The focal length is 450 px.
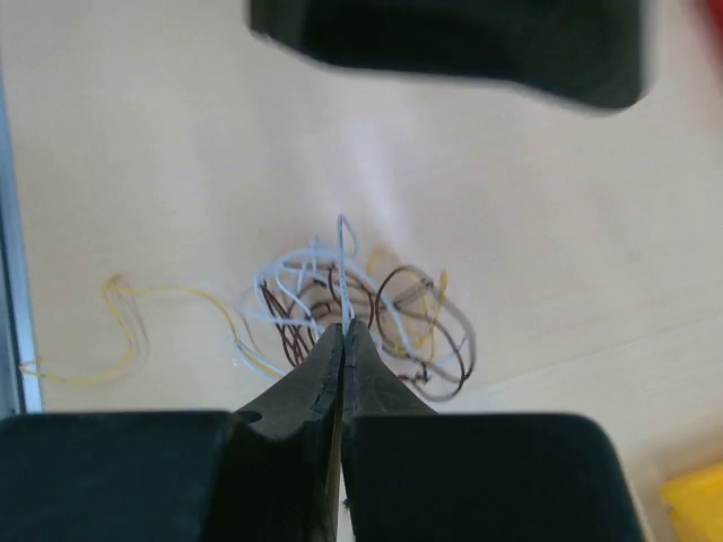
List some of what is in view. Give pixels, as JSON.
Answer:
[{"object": "loose yellow strand", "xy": [119, 322]}, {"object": "white strand", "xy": [341, 254]}]

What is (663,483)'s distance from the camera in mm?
261

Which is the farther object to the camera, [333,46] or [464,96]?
[464,96]

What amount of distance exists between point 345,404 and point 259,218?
0.765 ft

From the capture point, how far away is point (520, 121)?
0.301 meters

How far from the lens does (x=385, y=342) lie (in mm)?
280

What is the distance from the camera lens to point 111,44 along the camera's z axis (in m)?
0.324

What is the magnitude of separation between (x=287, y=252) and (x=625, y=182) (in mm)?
227

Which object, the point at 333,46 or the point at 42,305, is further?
the point at 42,305

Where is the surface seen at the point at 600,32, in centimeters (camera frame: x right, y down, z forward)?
(4.1, -4.2, 7.6)

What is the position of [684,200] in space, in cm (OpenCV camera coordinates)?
(20.9, -4.8, 28.8)

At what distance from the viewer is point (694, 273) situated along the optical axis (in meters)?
0.280

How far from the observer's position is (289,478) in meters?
0.051

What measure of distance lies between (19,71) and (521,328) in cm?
39.7

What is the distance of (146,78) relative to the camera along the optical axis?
318mm

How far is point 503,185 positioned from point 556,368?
0.398ft

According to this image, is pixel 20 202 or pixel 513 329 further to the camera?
pixel 20 202

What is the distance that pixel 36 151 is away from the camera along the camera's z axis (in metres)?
0.312
